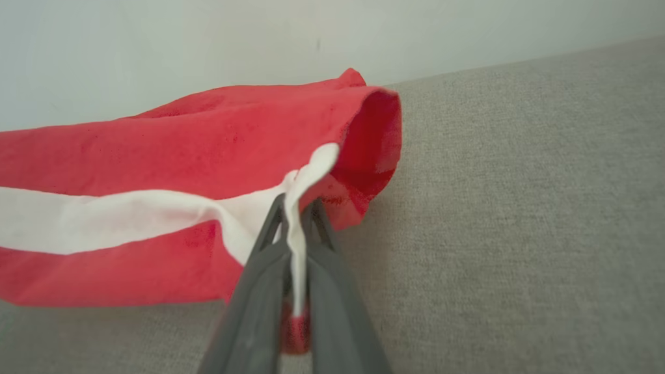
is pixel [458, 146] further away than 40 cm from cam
no
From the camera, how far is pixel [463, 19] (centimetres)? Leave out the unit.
35.5
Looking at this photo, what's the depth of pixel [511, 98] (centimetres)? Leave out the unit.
21.4
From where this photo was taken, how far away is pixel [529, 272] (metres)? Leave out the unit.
0.132
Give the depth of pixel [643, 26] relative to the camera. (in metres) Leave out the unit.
0.329
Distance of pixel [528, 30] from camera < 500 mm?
yes
